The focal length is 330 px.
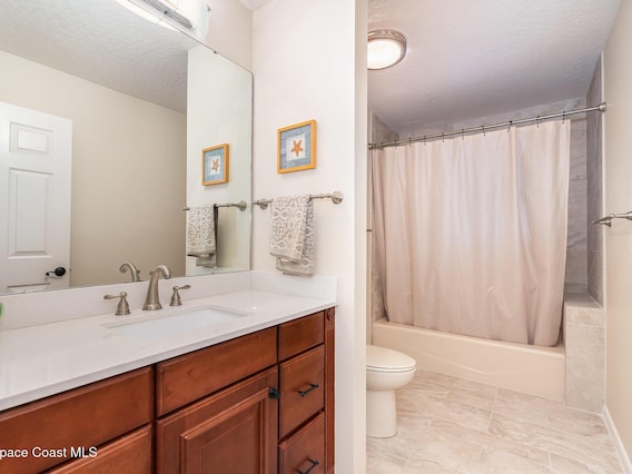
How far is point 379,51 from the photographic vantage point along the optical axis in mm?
2036

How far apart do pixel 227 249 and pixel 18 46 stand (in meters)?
1.10

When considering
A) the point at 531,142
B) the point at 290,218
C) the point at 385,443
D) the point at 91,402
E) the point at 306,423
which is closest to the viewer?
the point at 91,402

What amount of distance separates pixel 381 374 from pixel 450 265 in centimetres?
134

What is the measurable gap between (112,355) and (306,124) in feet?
3.98

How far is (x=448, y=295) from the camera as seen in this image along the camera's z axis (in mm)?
2761

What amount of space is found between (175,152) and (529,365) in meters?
2.67

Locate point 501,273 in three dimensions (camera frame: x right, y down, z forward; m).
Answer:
(1.43, 0.28, 2.58)

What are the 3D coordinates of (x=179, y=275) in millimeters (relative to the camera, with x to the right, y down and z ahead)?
(-627, 176, 1465)

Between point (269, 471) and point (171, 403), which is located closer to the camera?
point (171, 403)

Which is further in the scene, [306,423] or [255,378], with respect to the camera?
[306,423]

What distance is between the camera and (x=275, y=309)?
1.24 meters

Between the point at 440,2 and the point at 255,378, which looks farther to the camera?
the point at 440,2

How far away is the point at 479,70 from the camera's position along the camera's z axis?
2344 millimetres

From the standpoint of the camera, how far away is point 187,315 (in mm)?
1295

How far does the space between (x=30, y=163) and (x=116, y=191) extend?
0.28 m

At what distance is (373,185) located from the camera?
119 inches

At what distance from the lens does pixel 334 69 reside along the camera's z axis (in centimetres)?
148

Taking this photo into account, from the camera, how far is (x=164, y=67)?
144cm

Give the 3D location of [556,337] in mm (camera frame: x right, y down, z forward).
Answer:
(1742, 731, 2445)

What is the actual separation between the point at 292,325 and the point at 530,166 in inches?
89.4

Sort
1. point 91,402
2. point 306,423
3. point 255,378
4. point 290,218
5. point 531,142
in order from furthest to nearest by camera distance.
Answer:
point 531,142, point 290,218, point 306,423, point 255,378, point 91,402

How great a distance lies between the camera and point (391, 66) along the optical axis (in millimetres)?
2213
